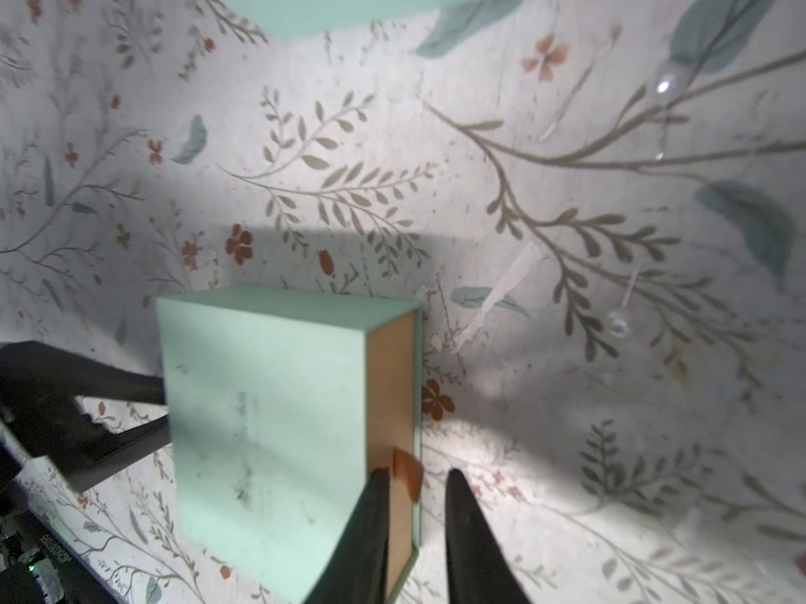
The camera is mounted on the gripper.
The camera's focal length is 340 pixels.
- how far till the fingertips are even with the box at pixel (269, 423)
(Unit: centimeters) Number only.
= 1.3
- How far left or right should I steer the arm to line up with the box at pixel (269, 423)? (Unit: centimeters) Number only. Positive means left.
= 4.7
